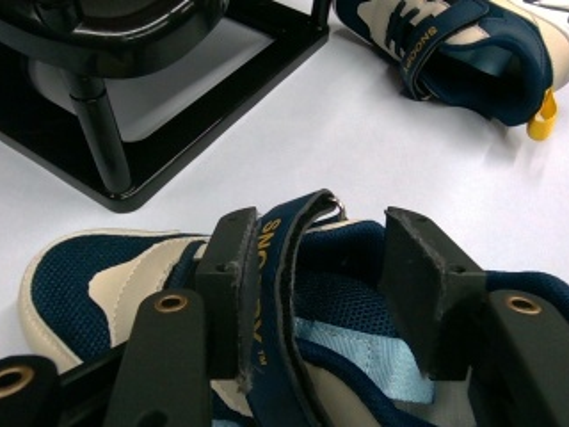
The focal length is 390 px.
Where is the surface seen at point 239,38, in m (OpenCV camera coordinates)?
(-0.042, -0.162, 0.357)

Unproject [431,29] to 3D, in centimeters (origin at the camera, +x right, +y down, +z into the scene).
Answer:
(11.0, -13.7, 28.6)

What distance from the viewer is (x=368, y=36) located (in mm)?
356

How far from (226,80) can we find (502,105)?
0.220m

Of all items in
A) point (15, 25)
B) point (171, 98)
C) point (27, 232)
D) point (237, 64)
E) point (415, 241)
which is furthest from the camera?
point (237, 64)

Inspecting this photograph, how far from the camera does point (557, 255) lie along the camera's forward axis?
9.76 inches

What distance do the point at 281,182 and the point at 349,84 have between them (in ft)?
0.425

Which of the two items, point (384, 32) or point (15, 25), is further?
point (384, 32)

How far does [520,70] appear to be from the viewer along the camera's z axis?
0.963 feet

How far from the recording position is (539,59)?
0.886ft

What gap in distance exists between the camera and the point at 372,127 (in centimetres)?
30.3

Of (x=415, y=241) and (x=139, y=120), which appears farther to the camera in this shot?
(x=139, y=120)

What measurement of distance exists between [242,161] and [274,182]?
28 millimetres

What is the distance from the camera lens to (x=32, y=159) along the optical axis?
24.5 cm

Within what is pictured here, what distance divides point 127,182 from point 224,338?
0.172 metres

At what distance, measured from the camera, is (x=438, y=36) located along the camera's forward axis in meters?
0.280

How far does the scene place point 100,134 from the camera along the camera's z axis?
19.0 centimetres

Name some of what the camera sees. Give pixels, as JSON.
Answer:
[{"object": "navy strap", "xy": [285, 258]}]
